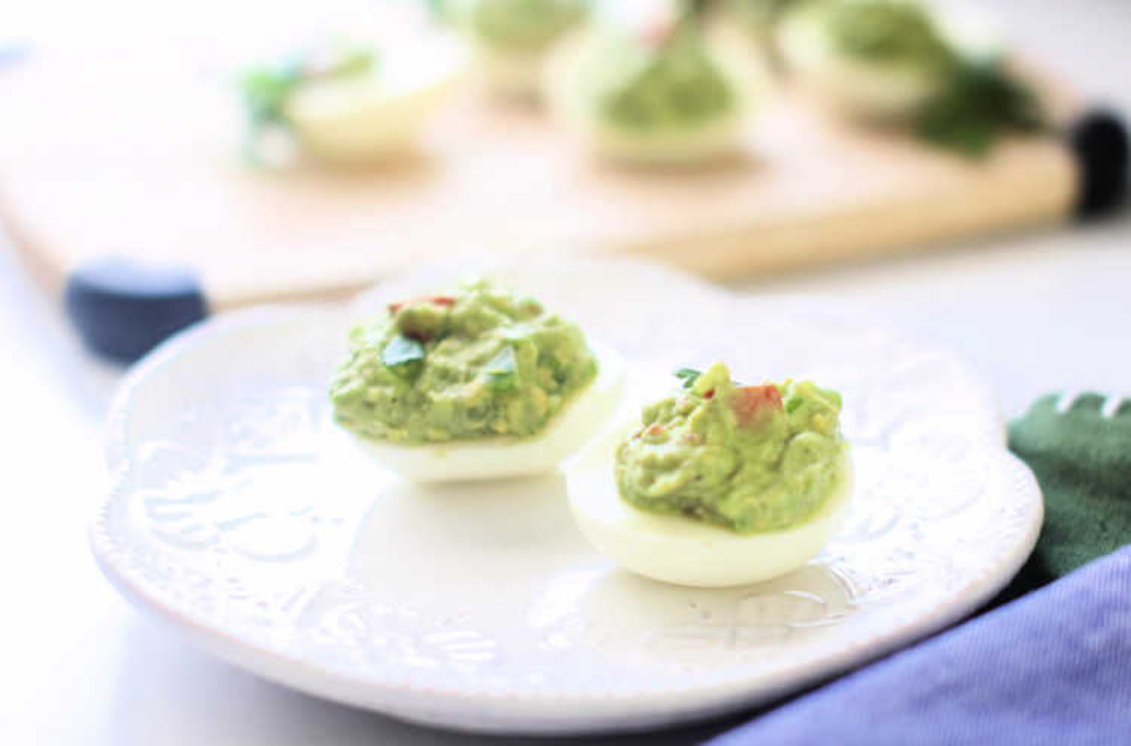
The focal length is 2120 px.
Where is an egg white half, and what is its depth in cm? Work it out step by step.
Location: (686, 535)
Edges: (572, 508), (816, 553)
Span in the image = sqrt((816 - 572)^2 + (553 - 508)^2) = 248 px
Physical span: about 4.5 cm
Distance from the camera = focal length * physical span / span in the image = 2120 * 4.5 / 248 = 38.5 cm
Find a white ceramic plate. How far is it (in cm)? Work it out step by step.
Location: (514, 547)
Edges: (92, 532), (1035, 517)
Span in the image = sqrt((1035 - 92)^2 + (532 - 517)^2) = 943 px
Physical span: about 17.9 cm
Distance from the camera = focal length * physical span / span in the image = 2120 * 17.9 / 943 = 40.2 cm
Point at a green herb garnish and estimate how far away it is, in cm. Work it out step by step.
Location: (979, 109)
Edges: (914, 124), (1036, 97)
Span in the image = sqrt((1036 - 914)^2 + (124 - 97)^2) = 125 px
Physical span: about 3.8 cm
Distance from the camera = focal length * physical span / span in the image = 2120 * 3.8 / 125 = 64.4 cm
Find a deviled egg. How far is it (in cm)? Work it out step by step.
Location: (472, 385)
Edges: (331, 388), (620, 382)
Span in the image = sqrt((620 - 331)^2 + (388 - 382)^2) = 289 px
Physical span: about 5.7 cm
Distance from the camera = focal length * physical span / span in the image = 2120 * 5.7 / 289 = 41.8 cm
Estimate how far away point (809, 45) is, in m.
0.662
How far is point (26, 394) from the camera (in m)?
0.511
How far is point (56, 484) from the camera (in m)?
0.466
